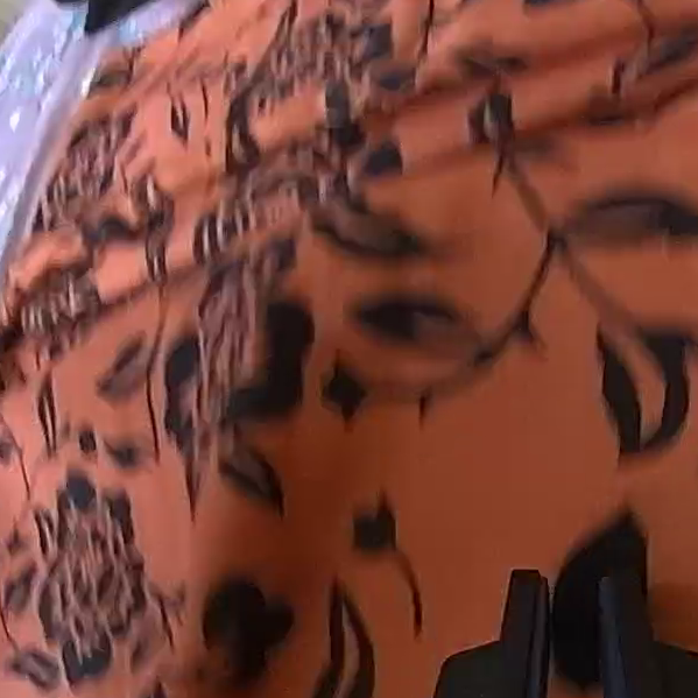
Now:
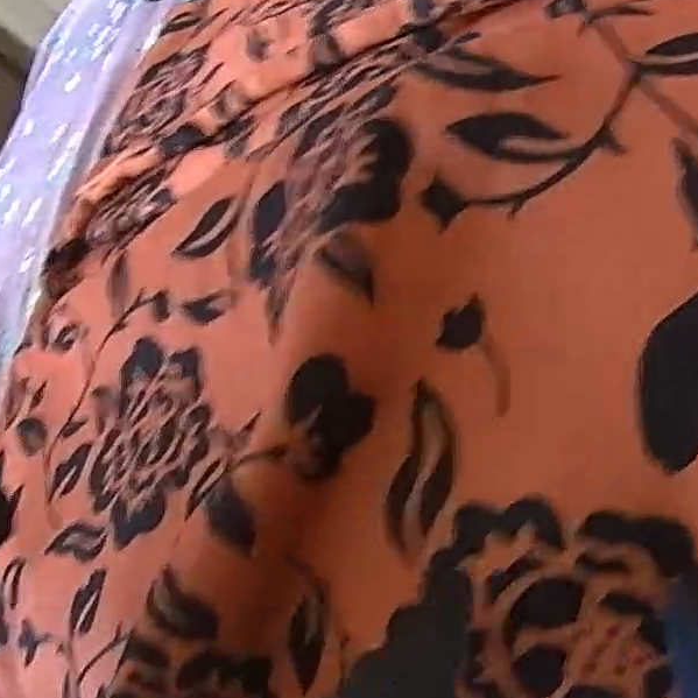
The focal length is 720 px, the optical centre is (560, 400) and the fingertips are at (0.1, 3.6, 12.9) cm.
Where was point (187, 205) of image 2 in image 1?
[108, 326]
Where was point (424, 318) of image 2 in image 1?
[335, 521]
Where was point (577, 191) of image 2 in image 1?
[489, 387]
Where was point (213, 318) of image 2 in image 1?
[137, 471]
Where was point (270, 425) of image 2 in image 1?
[192, 630]
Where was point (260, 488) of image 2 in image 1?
out of view
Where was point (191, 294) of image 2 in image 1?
[115, 437]
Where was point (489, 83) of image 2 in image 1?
[393, 258]
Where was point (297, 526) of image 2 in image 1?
out of view
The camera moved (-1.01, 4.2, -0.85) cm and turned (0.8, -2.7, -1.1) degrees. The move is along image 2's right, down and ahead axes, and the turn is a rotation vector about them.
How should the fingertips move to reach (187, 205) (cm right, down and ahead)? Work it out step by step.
Same point in image 1: (108, 326)
Lens distortion: too large to triangulate
Depth ~ 20.6 cm
Right of the camera ~ -12.2 cm
Down from the camera ~ -6.4 cm
Offset = (right, down, depth) - fingertips = (-12.2, -6.4, 20.6) - (0.1, 3.6, 12.9) = (-12.3, -10.0, 7.7) cm
Between the fingers? no
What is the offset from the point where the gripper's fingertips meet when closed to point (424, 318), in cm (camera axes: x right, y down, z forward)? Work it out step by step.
Same point in image 1: (335, 521)
Lens distortion: small
With the camera's turn undone = (335, 521) rotated by (-0.8, 2.7, 1.1) degrees = (369, 526)
Parallax in y = 526 - 318 = 208 px
Pixels from centre = 526 - 400 = 126 px
Depth = (focal length * move down - pixels from centre * move ahead) / parallax = (720 * 4.2 - 126 * (-0.85)) / 208 = (3024 - (-107.1)) / 208 = 3131.1 / 208 = 15.1 cm
Right of the camera = (x - centre x) * depth / focal length = (424 - 560) * 15.1 / 720 = -2.9 cm
Down from the camera = (y - centre y) * depth / focal length = (318 - 400) * 15.1 / 720 = -1.7 cm
Offset = (right, down, depth) - fingertips = (-2.9, -1.7, 15.1) - (0.1, 3.6, 12.9) = (-3.0, -5.3, 2.2) cm
Between the fingers? no
